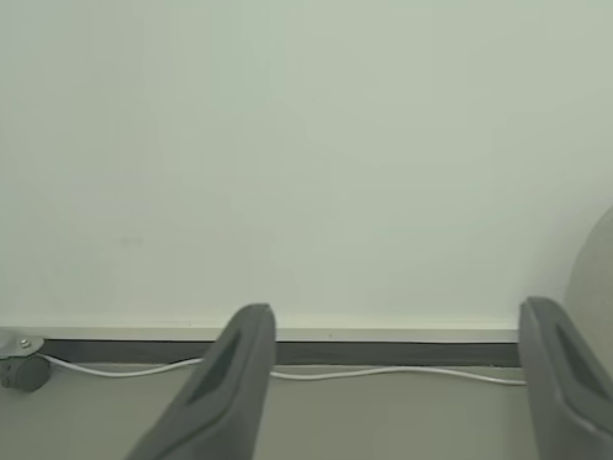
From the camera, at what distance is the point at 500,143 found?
0.68 meters

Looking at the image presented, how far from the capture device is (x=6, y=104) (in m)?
0.81

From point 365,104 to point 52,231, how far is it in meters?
0.48

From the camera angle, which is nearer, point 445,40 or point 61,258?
point 445,40

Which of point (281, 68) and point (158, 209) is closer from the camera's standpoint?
point (281, 68)

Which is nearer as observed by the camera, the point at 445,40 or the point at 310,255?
the point at 445,40

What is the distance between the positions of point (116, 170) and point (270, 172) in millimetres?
205

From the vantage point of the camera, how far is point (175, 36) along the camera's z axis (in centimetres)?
71.5

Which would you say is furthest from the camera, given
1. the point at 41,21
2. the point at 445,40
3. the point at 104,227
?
the point at 104,227

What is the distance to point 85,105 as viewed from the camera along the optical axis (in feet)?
2.58

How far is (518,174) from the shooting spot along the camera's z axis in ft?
2.27

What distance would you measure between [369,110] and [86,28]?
33.1 cm

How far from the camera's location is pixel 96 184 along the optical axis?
84.2 cm

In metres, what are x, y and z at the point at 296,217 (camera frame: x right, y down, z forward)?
(-0.012, -0.015, 0.796)

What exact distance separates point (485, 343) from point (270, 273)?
1.028ft

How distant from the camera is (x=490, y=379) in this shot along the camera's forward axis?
80.4 centimetres

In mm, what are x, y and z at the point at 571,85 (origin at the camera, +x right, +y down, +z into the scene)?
(283, -155, 630)

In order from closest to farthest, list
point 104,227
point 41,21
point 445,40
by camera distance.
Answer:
point 445,40 < point 41,21 < point 104,227

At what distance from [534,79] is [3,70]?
62.2cm

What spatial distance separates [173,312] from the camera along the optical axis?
36.51 inches

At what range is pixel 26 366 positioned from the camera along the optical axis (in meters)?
0.95

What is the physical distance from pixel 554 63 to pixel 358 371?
49.0cm

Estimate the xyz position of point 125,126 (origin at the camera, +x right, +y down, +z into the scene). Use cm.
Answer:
(-21.9, -12.5, 78.9)
